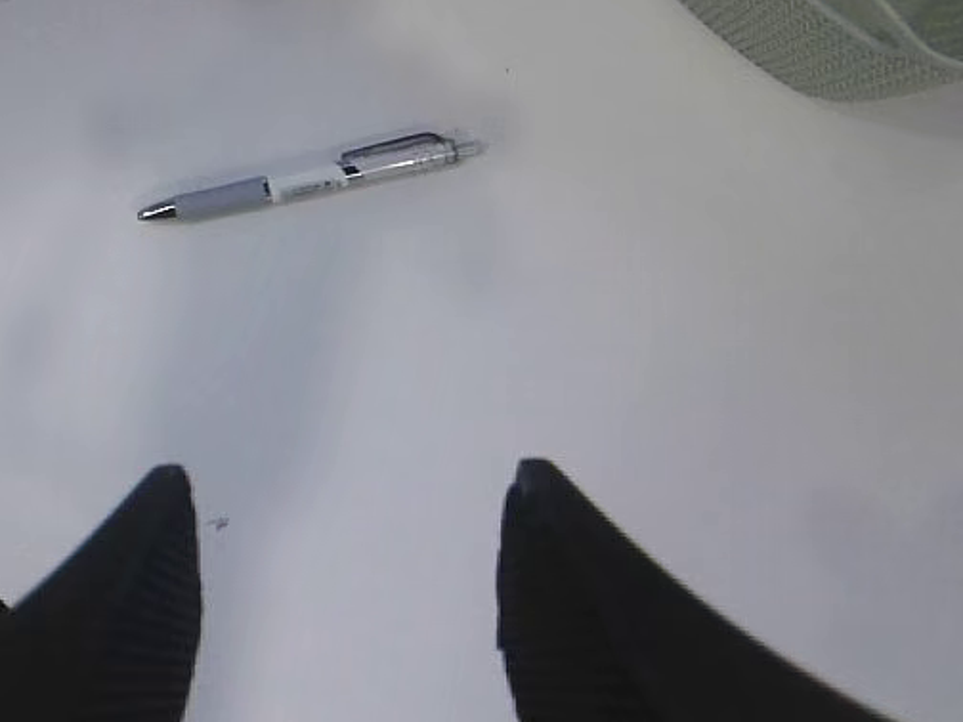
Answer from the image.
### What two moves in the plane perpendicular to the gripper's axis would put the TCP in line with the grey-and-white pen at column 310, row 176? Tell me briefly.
Move the gripper 1.0cm left and 4.6cm down.

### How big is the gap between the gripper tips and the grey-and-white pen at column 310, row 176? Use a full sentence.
Distance from the claw tips to the grey-and-white pen at column 310, row 176 is estimated at 28.5cm.

